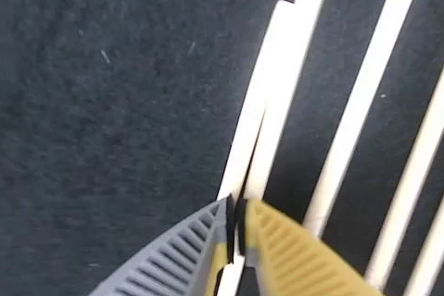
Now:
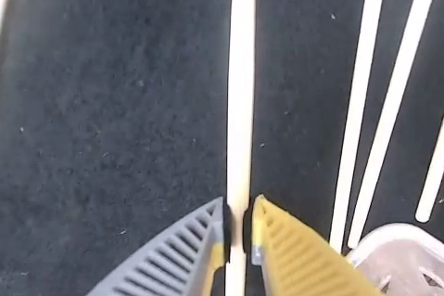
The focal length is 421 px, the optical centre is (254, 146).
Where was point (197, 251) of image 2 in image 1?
on the gripper
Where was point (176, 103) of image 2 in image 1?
[18, 229]
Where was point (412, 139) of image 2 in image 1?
out of view
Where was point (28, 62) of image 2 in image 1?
out of view
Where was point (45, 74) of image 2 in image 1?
out of view
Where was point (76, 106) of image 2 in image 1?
out of view
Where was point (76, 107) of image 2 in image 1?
out of view
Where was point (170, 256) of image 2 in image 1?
on the gripper
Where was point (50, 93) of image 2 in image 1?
out of view
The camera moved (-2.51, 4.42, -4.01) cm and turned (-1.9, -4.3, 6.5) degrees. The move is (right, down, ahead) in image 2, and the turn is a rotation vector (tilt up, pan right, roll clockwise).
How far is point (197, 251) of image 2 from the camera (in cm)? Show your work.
In image 1: it moves with the camera, so can't triangulate
Depth ≈ 10.5 cm
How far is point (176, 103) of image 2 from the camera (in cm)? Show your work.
In image 1: (18, 229)
Lens distortion: small
Without the rotation = (18, 229) rotated by (1.9, 4.3, -6.5) degrees = (69, 235)
Disparity in y = 235 - 103 = 132 px
Pixels from centre = 235 - 146 = 89 px
Depth = (focal length × move down - pixels from centre × move ahead) / disparity = (421 × 4.42 - 89 × (-4.01)) / 132 = (1860.82 - (-356.89)) / 132 = 2217.71 / 132 = 16.8 cm
